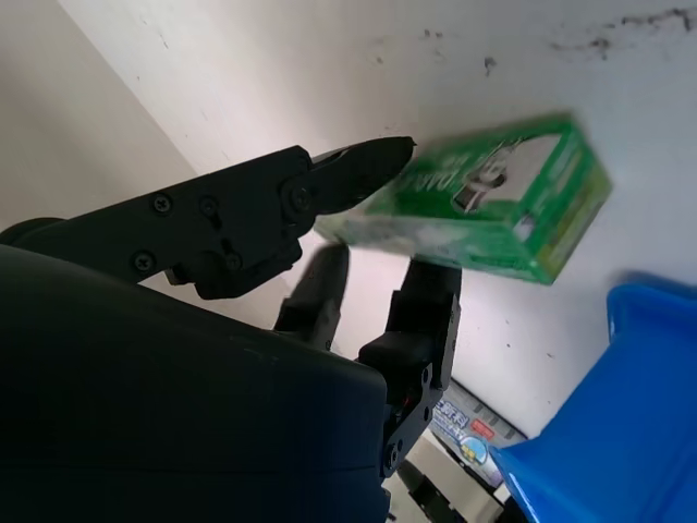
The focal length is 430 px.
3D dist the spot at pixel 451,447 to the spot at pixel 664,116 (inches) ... 13
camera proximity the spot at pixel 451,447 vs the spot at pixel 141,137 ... spot at pixel 451,447
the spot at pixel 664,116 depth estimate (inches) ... 4
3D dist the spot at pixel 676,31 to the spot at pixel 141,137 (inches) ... 24
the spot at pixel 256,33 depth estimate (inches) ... 8
